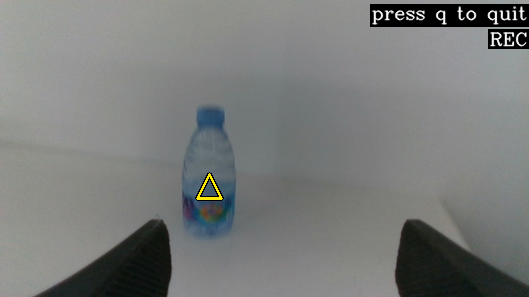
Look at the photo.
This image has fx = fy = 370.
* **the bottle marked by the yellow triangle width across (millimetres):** 63
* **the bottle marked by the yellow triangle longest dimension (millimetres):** 162
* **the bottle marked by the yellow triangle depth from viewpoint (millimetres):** 439
